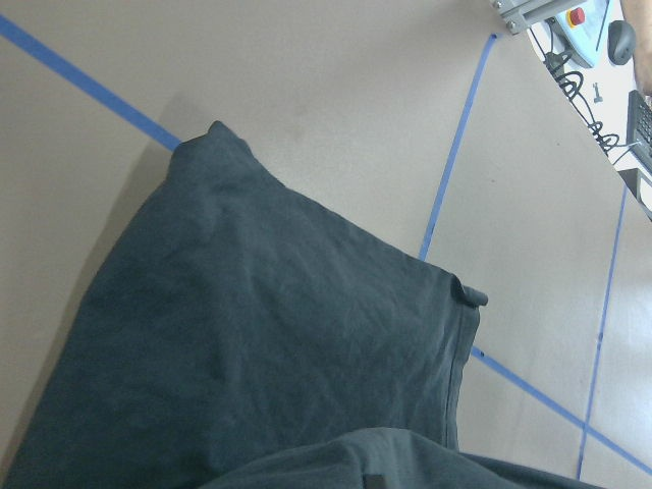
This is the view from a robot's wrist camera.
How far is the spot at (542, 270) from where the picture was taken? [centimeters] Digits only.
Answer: 59.5
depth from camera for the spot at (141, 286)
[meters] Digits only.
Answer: 0.288
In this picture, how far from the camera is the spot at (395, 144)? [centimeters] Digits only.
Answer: 44.2
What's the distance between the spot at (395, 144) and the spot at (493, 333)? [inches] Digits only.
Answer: 9.4
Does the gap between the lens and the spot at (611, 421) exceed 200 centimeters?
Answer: no
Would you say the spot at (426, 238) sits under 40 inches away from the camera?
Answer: yes
